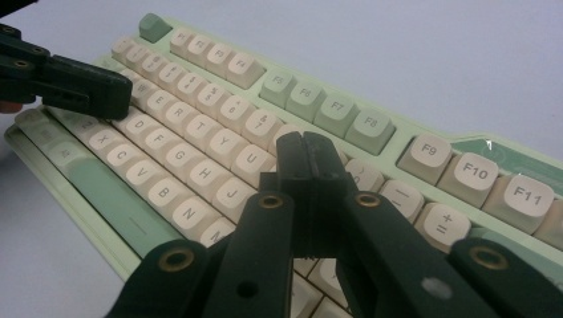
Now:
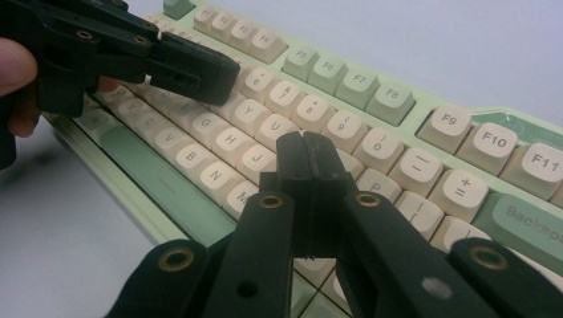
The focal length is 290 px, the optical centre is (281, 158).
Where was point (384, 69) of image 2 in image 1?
[366, 89]
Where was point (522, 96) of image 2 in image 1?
[504, 115]
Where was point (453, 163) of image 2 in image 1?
[435, 195]
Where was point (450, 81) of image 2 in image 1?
[433, 100]
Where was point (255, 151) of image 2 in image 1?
[230, 186]
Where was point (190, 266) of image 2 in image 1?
on the gripper
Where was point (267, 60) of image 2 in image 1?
[244, 85]
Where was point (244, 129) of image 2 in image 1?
[220, 161]
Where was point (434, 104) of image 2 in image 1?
[414, 132]
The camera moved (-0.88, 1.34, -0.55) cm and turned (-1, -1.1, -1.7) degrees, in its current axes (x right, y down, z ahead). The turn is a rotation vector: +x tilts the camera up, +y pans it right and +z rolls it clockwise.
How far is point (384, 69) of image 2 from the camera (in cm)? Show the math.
Match in image 1: (366, 89)
Lens distortion: small
Without the rotation = (366, 89) rotated by (1, 1.1, 1.7) degrees = (375, 86)
Parallax in y = 86 - 69 = 17 px
Pixels from centre = 86 - 158 = -72 px
Depth = (focal length · move down - pixels from centre · move ahead) / parallax = (290 · 1.34 - (-72) · (-0.55)) / 17 = (388.6 - 39.6) / 17 = 349 / 17 = 20.5 cm
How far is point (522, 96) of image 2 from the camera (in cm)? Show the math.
Match in image 1: (504, 115)
Lens distortion: small
Without the rotation = (504, 115) rotated by (1, 1.1, 1.7) degrees = (515, 116)
Parallax in y = 116 - 96 = 20 px
Pixels from centre = 116 - 158 = -42 px
Depth = (focal length · move down - pixels from centre · move ahead) / parallax = (290 · 1.34 - (-42) · (-0.55)) / 20 = (388.6 - 23.1) / 20 = 365.5 / 20 = 18.3 cm
